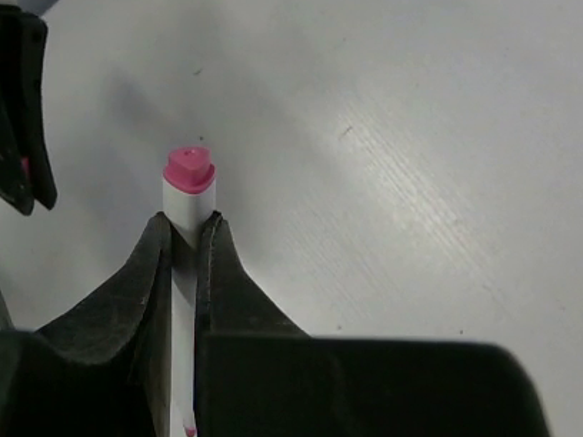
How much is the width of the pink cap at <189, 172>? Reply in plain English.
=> Width-wise, the pink cap at <189, 172> comes in at 12 millimeters.
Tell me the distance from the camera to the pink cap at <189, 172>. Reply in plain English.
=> The camera is separated from the pink cap at <189, 172> by 132 millimeters.
